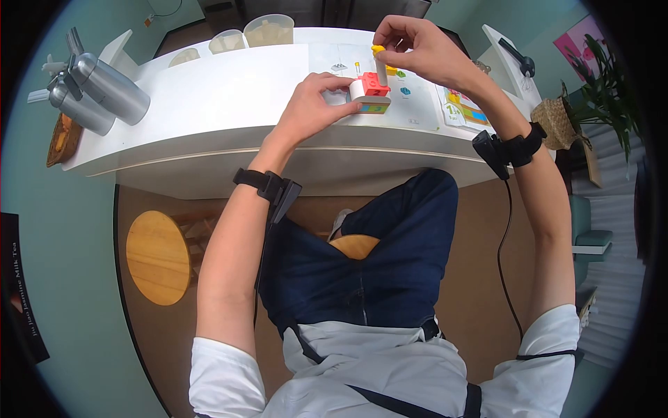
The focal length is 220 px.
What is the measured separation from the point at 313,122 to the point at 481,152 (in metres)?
0.23

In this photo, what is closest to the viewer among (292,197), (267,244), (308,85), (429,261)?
(308,85)

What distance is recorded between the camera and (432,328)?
34.2 cm

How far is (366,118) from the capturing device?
1.078 ft

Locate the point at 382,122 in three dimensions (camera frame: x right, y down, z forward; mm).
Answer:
(97, -148, 332)

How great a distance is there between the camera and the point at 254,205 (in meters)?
0.25

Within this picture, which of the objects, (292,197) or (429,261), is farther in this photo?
(429,261)

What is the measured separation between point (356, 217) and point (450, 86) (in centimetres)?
57.5

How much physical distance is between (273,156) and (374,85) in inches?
6.72

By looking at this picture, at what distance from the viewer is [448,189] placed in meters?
0.52

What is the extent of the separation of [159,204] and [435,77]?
1347 millimetres

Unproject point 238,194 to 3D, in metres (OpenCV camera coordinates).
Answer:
(-0.106, -0.020, 0.248)

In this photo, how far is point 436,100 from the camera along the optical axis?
1.128ft

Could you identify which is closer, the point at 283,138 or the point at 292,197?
the point at 283,138

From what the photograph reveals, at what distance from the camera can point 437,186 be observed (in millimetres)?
523

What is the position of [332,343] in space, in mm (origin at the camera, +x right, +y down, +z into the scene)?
(12, 226, 317)

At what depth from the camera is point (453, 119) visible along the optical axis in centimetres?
33.5

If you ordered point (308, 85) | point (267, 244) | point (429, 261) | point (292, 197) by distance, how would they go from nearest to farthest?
point (308, 85)
point (292, 197)
point (429, 261)
point (267, 244)

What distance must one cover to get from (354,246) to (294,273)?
16.7cm

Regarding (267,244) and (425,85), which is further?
(267,244)

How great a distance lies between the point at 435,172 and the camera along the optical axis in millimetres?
553

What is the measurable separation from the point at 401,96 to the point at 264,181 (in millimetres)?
289

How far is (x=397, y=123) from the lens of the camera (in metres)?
0.33
